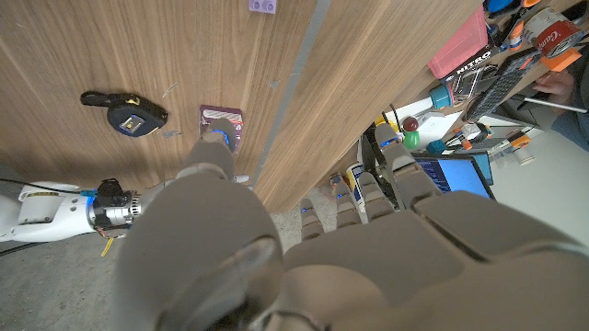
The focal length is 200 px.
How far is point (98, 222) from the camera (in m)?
0.351
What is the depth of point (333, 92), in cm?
41.9
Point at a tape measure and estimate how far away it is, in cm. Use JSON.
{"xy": [133, 112], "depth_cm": 31.1}
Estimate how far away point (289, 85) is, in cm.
37.9
